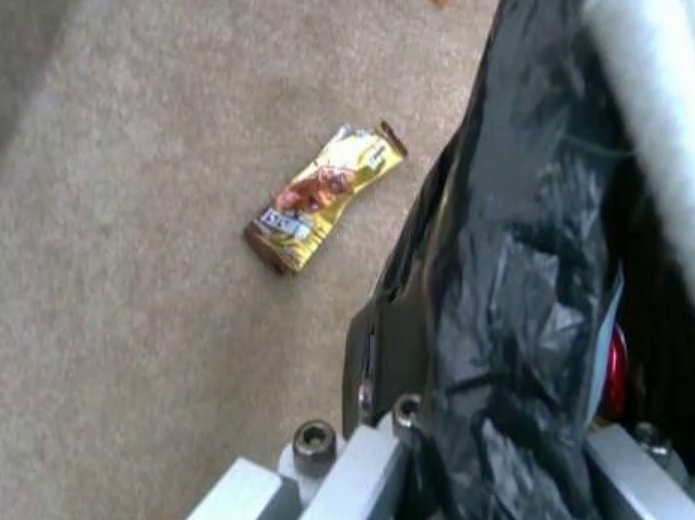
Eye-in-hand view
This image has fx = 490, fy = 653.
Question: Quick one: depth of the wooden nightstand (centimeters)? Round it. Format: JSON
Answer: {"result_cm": null}

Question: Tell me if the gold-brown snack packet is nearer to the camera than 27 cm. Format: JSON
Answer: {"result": false}

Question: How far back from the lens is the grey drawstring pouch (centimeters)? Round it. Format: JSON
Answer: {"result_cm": null}

